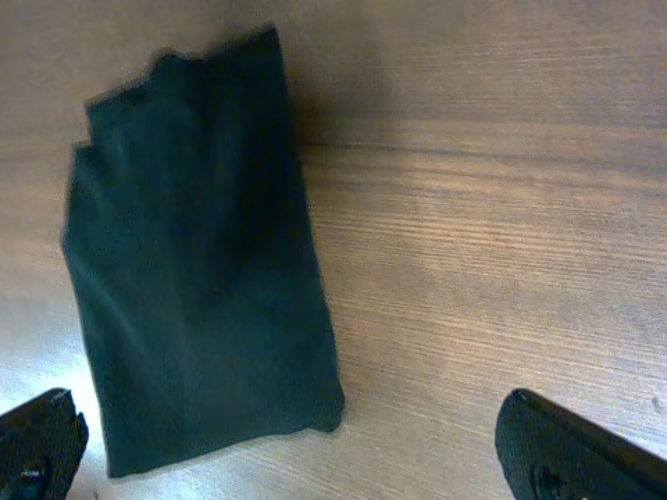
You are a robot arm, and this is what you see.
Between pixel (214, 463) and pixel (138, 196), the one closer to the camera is pixel (138, 196).
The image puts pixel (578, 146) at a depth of 21.4 cm.
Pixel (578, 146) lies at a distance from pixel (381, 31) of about 11.6 cm.
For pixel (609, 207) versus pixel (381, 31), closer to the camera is pixel (609, 207).
